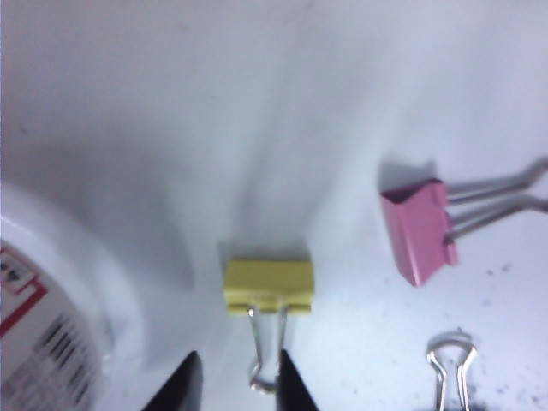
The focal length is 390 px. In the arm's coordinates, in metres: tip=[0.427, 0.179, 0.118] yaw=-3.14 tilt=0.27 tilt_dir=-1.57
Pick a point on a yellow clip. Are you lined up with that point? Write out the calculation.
Yellow clip: at (269, 286)
Spot straight below the gripper: (250, 310)
Offset right in the picture ≈ 0.006 m
Offset up in the picture ≈ 0.010 m
Picture right, in the arm's axes = (cos(yaw), sin(yaw)) = (cos(-3.14), sin(-3.14)) = (-1.000, -0.002)
Picture up, in the arm's axes = (-sin(yaw), cos(yaw)) = (0.002, -1.000)
Move = offset right × picture right + offset up × picture up = 0.006 × (-1.000, -0.002) + 0.010 × (0.002, -1.000) = (-0.006, -0.010) m
Target = tip + move = (0.427, 0.179) + (-0.006, -0.010) = (0.421, 0.169) m
Distance to move = √((-0.006)² + (-0.010)²) = 0.012 m
Lined up (within 0.02 m)? 0.012 < 0.02, so yes
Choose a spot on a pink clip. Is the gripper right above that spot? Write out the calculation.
Pink clip: at (417, 218)
Spot straight below the gripper: (250, 310)
Offset right in the picture ≈ 0.046 m
Offset up in the picture ≈ 0.030 m
Picture right, in the arm's axes = (cos(yaw), sin(yaw)) = (cos(-3.14), sin(-3.14)) = (-1.000, -0.002)
Picture up, in the arm's axes = (-sin(yaw), cos(yaw)) = (0.002, -1.000)
Move = offset right × picture right + offset up × picture up = 0.046 × (-1.000, -0.002) + 0.030 × (0.002, -1.000) = (-0.046, -0.030) m
Target = tip + move = (0.427, 0.179) + (-0.046, -0.030) = (0.381, 0.149) m
Distance to move = √((-0.046)² + (-0.030)²) = 0.055 m
Lined up (within 0.02 m)? 0.055 ≥ 0.02, so no
